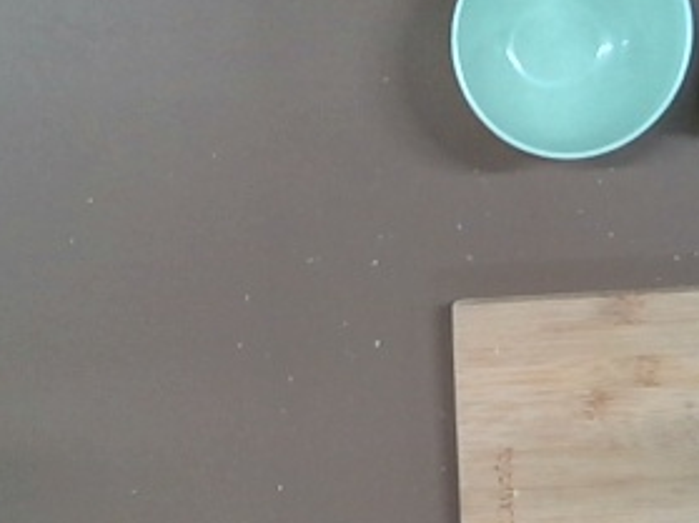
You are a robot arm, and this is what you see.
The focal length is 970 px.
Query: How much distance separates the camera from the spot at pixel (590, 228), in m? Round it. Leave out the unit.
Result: 0.55
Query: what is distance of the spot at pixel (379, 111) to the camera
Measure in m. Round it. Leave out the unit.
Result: 0.55
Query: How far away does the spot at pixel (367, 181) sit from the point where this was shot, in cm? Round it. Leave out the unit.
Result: 55
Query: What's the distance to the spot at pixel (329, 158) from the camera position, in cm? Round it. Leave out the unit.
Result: 55
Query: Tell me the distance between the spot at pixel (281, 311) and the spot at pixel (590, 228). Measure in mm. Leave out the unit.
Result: 183
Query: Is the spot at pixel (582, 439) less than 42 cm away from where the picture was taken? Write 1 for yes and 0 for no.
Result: 0
